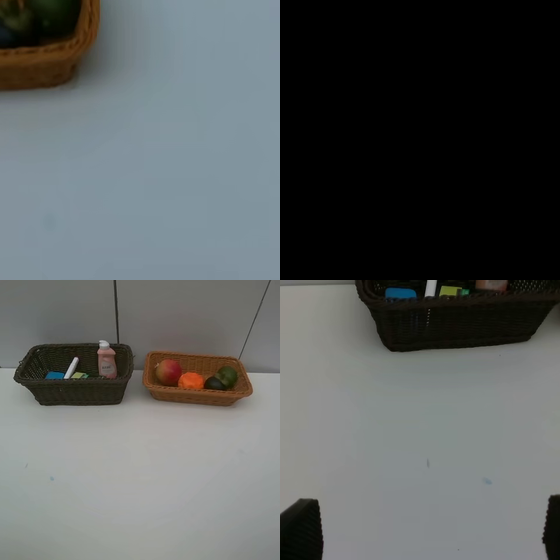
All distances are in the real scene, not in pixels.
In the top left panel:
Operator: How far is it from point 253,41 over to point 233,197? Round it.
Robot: Approx. 8 inches.
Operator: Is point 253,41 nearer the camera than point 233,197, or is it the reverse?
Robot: Point 233,197.
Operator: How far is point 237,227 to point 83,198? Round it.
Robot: Approx. 5 inches.
